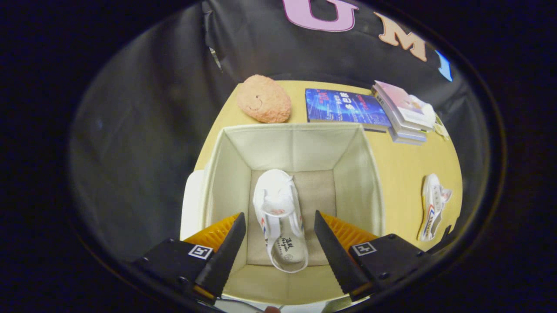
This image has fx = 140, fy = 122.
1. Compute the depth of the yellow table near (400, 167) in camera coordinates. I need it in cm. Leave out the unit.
30.9
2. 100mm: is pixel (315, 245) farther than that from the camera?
yes
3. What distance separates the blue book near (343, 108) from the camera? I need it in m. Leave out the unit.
0.374
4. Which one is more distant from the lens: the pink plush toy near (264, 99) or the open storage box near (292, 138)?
pink plush toy
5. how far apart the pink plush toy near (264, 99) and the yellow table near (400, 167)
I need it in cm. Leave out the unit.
43.8
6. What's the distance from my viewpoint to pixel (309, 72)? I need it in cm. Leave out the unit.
54.6
